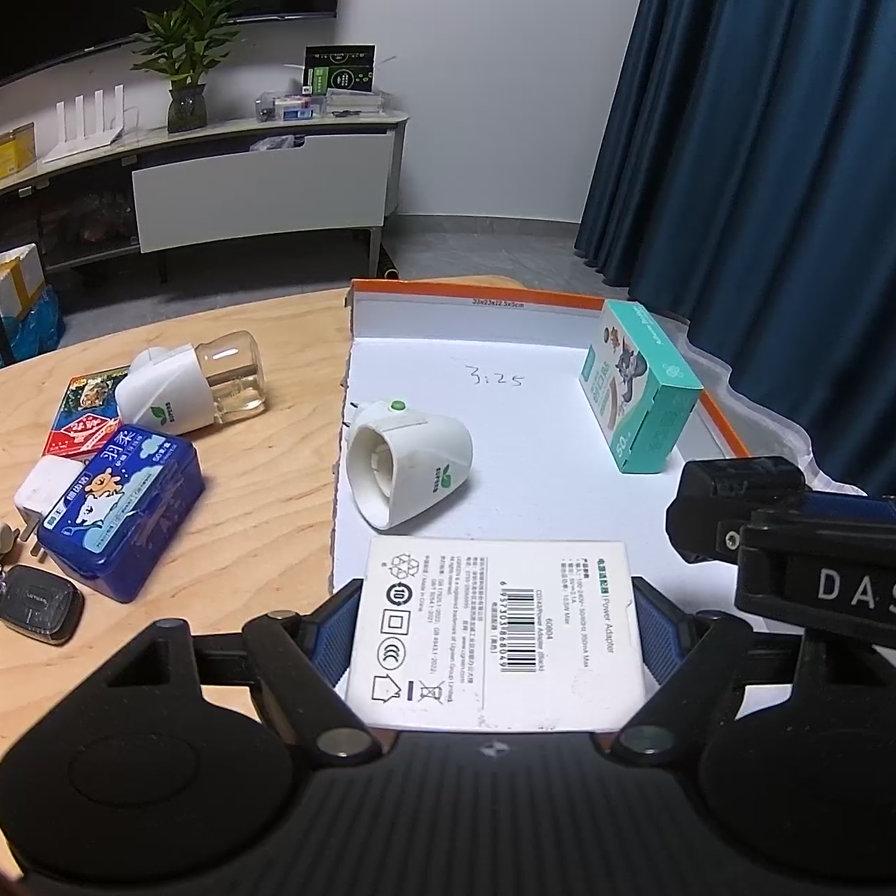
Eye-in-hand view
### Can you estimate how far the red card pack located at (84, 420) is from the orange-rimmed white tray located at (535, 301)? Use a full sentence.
Taking depth into account, the orange-rimmed white tray and the red card pack are 32.3 centimetres apart.

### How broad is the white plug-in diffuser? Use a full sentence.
In reality, the white plug-in diffuser is 6.3 centimetres wide.

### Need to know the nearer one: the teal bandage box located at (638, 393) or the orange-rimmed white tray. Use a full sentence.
Out of the teal bandage box located at (638, 393) and the orange-rimmed white tray, closest to the camera is the teal bandage box.

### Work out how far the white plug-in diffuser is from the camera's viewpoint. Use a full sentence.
The z-distance from the camera to the white plug-in diffuser is 21.8 centimetres.

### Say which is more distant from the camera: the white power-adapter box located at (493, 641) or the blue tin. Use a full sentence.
Between the blue tin and the white power-adapter box located at (493, 641), the one that lies farther from the camera is the blue tin.

